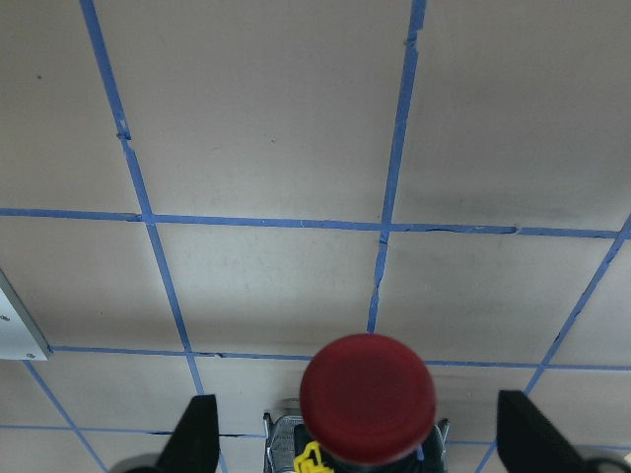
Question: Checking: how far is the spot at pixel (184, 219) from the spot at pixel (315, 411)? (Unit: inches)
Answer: 14.3in.

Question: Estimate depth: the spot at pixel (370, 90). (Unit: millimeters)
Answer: 365mm.

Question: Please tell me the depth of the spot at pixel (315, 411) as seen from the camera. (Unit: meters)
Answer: 0.129m.

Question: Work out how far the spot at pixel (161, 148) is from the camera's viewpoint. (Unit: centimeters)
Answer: 40.6cm.

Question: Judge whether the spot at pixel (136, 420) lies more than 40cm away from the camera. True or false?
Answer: True.

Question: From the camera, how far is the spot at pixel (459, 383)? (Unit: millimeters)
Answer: 648mm.

